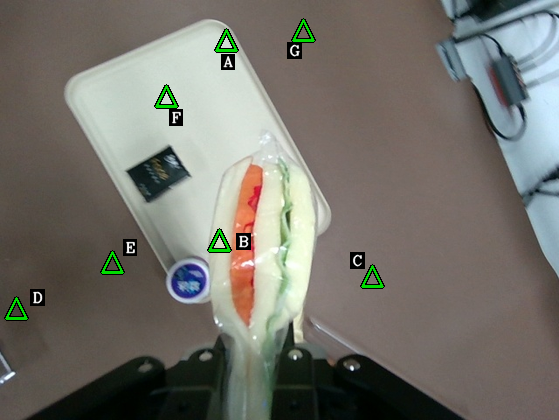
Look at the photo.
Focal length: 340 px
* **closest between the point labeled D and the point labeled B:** The point labeled B.
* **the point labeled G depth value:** 22.2 inches.
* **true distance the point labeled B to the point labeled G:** 20.9 inches.
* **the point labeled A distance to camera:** 21.1 inches.
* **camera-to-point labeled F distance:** 20.2 inches.
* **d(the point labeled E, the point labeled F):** 10.3 inches.
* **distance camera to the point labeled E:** 19.3 inches.
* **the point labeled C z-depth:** 22.3 inches.
